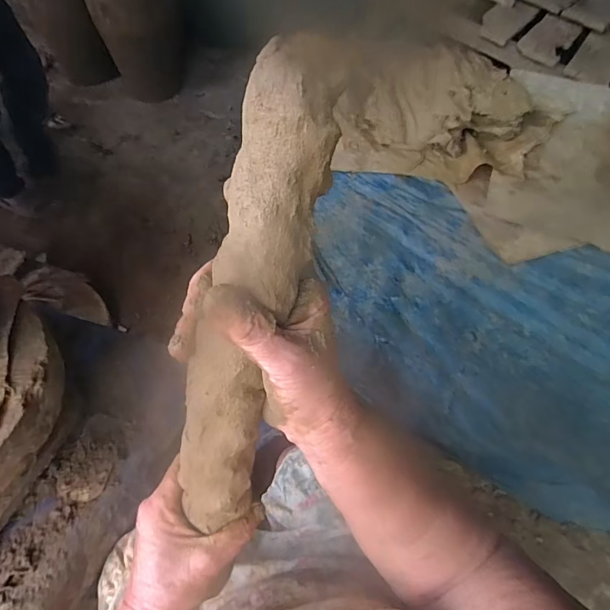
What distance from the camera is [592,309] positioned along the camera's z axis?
2.025 feet

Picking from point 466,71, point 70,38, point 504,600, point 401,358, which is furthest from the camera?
point 70,38

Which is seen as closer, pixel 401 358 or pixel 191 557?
pixel 191 557

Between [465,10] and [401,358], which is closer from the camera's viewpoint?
[401,358]

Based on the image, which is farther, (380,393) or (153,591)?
(380,393)

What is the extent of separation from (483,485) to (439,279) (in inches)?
23.51

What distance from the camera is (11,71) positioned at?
1.35 meters

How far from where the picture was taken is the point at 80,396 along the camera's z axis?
2.085ft

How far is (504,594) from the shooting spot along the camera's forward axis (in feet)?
0.80

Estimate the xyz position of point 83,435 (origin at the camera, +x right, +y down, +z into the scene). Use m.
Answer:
(-0.319, 0.188, 0.599)

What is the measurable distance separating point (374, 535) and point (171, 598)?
0.14 meters

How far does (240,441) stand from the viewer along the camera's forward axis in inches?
9.50

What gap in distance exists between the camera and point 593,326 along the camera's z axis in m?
0.63

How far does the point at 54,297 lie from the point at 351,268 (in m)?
0.91

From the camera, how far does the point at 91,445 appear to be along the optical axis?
1.935ft

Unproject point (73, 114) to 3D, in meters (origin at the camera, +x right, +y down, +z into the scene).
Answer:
(-1.175, -0.964, 2.105)

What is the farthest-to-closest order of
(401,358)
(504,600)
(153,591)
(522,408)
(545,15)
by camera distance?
1. (545,15)
2. (401,358)
3. (522,408)
4. (153,591)
5. (504,600)

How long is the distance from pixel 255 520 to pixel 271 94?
11.09 inches

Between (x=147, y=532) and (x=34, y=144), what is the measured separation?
1.70 m

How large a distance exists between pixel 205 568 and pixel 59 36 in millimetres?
2774

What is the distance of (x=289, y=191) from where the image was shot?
0.612 ft

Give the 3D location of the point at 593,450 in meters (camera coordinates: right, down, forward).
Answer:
(0.537, 0.271, 0.773)

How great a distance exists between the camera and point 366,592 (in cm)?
35.9
